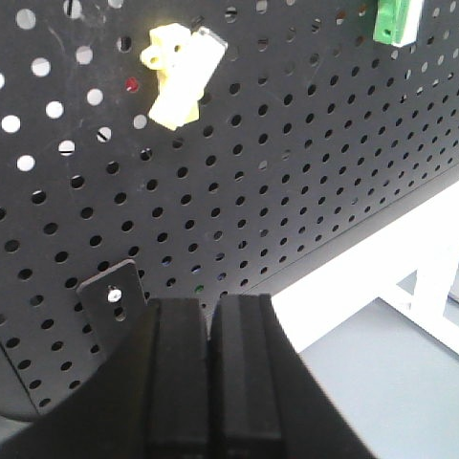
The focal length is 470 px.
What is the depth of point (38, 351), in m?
0.223
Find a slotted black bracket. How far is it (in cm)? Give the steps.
Pixel: (112, 317)
Edge pixels: (89, 320), (143, 296)
Size in the image = √((143 - 89)² + (320 - 296)²) = 59 px
Physical size ≈ 2.9 cm
Depth = focal length · physical size / size in the image = 470 · 2.9 / 59 = 23.1 cm
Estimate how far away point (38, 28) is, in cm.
15.9
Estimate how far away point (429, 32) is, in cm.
27.9
